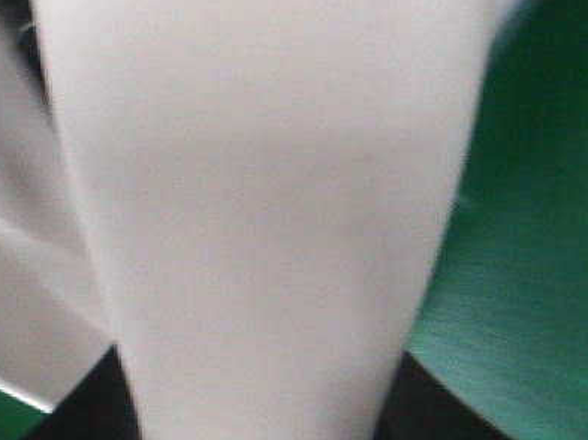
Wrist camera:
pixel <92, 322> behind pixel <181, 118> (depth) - 6 inches
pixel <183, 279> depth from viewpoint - 3 inches
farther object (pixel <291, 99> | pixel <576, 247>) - pixel <576, 247>
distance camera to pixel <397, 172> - 3 inches
